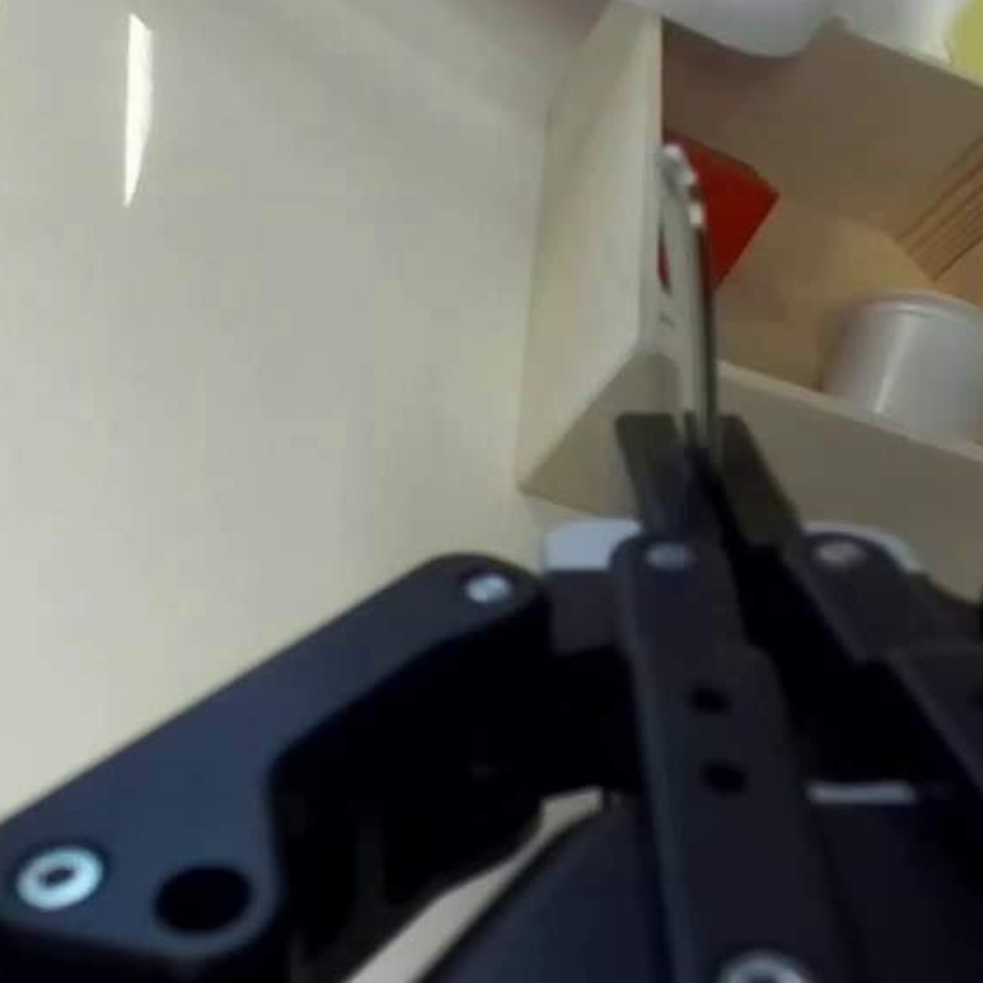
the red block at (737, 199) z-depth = 32.6 centimetres
